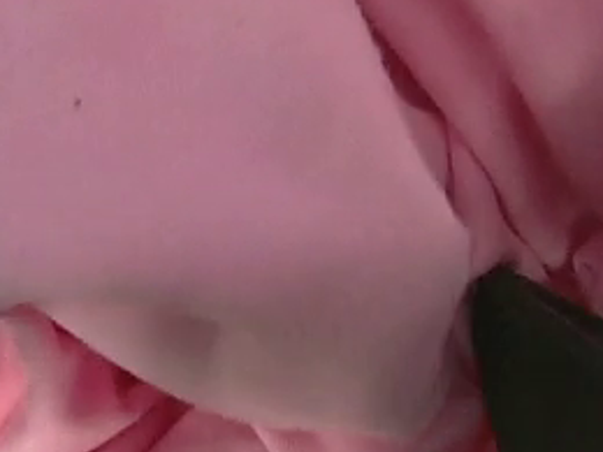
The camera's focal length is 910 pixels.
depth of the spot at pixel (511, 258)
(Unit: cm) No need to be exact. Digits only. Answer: 14
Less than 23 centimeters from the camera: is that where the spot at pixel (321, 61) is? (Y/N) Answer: Y
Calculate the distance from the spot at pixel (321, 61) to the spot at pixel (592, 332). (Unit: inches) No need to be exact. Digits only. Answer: 2
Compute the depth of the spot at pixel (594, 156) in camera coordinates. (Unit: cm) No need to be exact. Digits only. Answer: 13
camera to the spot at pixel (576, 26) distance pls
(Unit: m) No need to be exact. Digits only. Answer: 0.12
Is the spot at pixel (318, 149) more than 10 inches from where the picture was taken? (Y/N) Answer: N
